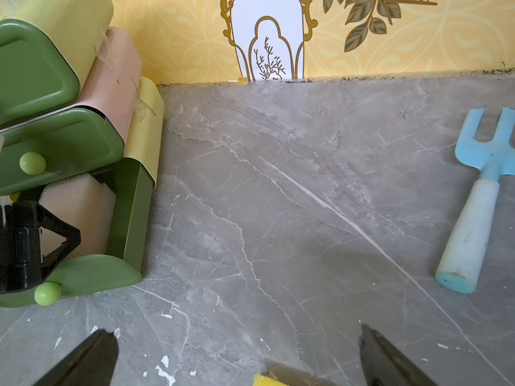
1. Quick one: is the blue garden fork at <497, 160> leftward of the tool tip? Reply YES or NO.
NO
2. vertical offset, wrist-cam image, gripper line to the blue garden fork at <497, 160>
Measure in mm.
Up: 6 mm
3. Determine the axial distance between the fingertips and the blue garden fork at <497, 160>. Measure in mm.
Approx. 173 mm
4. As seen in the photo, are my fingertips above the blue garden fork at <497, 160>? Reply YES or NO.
NO
